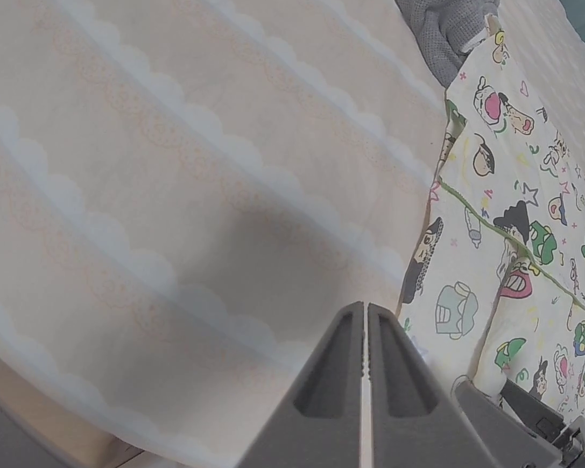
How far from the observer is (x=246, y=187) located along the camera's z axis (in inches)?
6.13

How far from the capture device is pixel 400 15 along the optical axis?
0.686 feet

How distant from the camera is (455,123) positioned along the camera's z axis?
207mm

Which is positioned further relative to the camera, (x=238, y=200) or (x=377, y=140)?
(x=377, y=140)

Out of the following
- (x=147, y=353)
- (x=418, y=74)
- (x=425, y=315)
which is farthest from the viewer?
(x=418, y=74)

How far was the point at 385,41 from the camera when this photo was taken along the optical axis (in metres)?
0.199

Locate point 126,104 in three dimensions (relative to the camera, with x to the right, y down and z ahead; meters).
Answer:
(-0.096, -0.064, 0.137)

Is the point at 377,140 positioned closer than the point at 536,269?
Yes

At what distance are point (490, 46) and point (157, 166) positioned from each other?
31.4 cm

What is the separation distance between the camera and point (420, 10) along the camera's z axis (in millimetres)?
187

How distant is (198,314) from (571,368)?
43.2 centimetres

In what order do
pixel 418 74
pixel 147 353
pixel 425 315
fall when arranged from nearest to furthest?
pixel 147 353 → pixel 425 315 → pixel 418 74

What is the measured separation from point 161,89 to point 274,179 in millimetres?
84

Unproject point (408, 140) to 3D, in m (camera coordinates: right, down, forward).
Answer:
(0.089, -0.071, 0.195)

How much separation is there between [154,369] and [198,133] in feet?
0.407

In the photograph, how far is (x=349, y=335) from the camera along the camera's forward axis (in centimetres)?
8.0

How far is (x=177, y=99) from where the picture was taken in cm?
14.6

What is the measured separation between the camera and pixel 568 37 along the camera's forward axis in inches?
18.03

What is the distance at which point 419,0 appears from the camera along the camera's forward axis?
0.587ft

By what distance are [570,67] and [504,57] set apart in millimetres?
525

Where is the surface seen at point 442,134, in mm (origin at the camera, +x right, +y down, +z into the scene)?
(130, -84, 209)

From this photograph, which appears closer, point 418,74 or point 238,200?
point 238,200

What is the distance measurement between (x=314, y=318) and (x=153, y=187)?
0.110 metres
